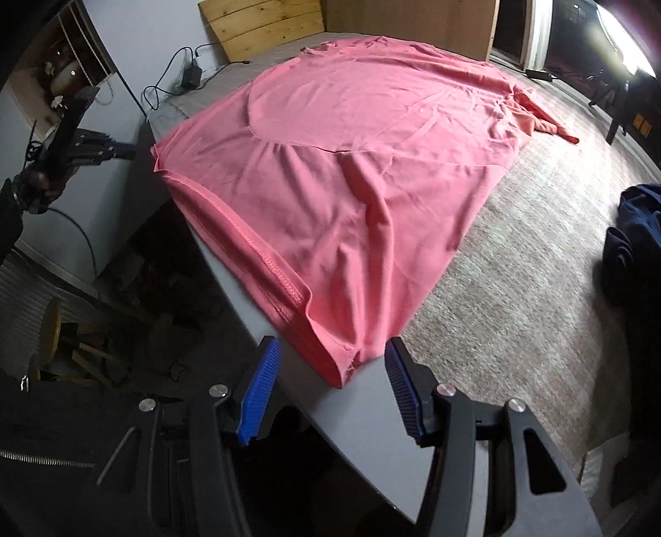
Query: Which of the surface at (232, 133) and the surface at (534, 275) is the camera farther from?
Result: Ranking the surface at (232, 133) and the surface at (534, 275) by depth, the farther comes out as the surface at (232, 133).
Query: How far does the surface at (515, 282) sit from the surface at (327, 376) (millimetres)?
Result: The 3D distance between the surface at (327, 376) and the surface at (515, 282) comes to 158 millimetres.
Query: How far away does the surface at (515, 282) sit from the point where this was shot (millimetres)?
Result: The distance from the camera to the surface at (515, 282) is 160 millimetres.
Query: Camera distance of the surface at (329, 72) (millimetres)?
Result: From where the picture was taken, the surface at (329, 72) is about 322 millimetres away.
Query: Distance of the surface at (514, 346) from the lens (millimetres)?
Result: In this image, the depth of the surface at (514, 346) is roughly 141 millimetres.
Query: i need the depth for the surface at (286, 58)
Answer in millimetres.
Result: Along the camera's viewing axis, the surface at (286, 58) is 441 millimetres out.
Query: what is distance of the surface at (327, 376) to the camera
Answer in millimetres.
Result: Looking through the camera, the surface at (327, 376) is about 153 millimetres away.
